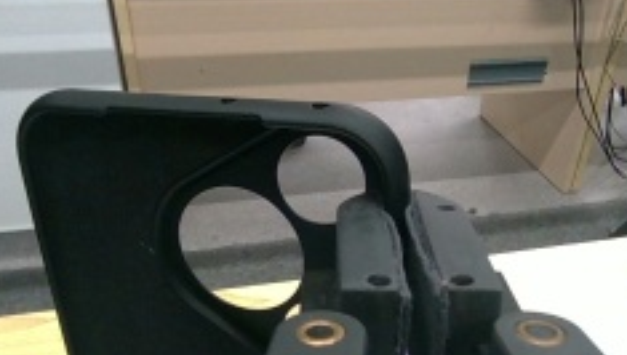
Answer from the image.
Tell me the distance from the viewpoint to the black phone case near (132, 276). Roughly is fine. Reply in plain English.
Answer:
The black phone case near (132, 276) appears at a camera distance of 5 in.
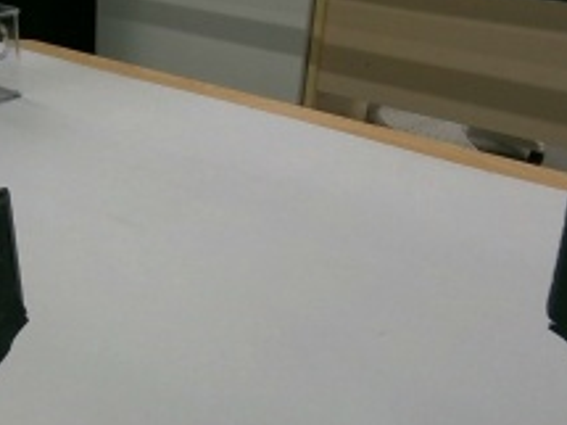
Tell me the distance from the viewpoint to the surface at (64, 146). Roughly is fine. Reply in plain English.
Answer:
The surface at (64, 146) appears at a camera distance of 16 in.
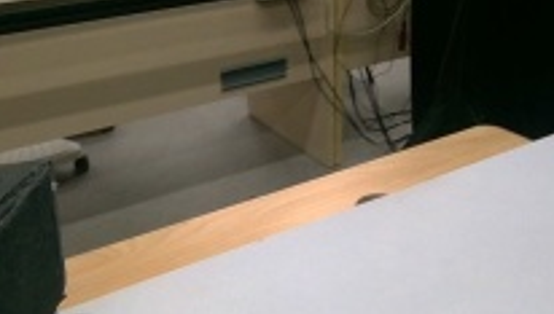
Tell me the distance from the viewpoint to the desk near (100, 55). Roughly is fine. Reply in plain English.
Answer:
The desk near (100, 55) appears at a camera distance of 57 in.
